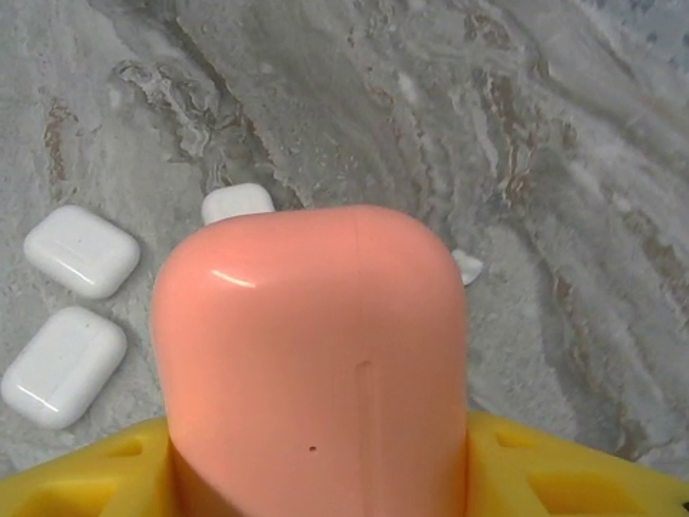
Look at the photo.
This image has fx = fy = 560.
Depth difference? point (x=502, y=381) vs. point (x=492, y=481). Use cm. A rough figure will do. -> 27 cm
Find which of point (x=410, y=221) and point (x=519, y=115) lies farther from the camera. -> point (x=519, y=115)
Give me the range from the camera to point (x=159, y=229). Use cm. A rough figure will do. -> 34 cm
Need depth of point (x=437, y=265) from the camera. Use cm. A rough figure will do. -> 7 cm
